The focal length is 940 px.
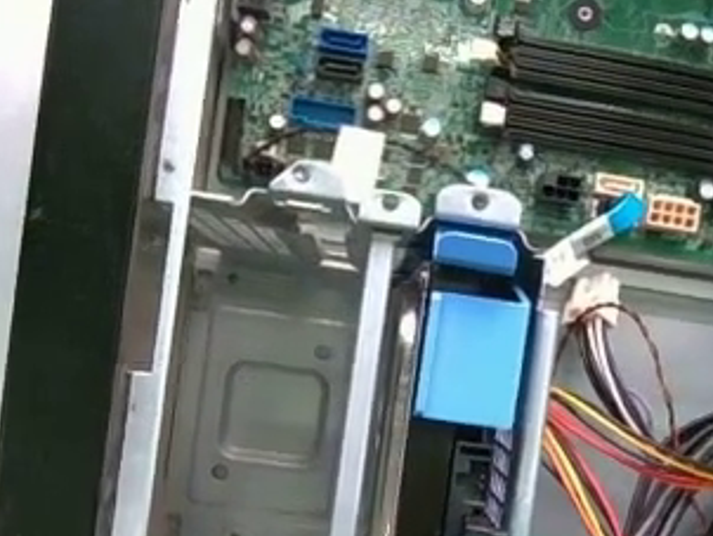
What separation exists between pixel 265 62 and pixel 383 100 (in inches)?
1.69

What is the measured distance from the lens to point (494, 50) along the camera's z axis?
32.1 centimetres

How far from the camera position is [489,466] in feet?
0.64

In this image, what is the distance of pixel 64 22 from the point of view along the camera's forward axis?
0.18m

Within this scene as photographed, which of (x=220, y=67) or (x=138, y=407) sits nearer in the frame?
(x=138, y=407)

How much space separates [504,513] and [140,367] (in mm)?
82

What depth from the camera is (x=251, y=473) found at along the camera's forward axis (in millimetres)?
344

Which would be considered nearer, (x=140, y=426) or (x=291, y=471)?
(x=140, y=426)

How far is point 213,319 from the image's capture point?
1.143 feet

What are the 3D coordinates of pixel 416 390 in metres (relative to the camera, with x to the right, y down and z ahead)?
(0.013, 0.025, 0.192)

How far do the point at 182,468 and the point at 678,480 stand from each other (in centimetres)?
17.6

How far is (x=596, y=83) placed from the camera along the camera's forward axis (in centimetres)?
33.3

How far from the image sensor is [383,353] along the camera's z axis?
203mm

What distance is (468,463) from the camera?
0.636 ft

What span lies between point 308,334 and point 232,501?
68mm

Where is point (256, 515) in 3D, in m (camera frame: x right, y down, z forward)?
(-0.037, 0.092, 0.343)
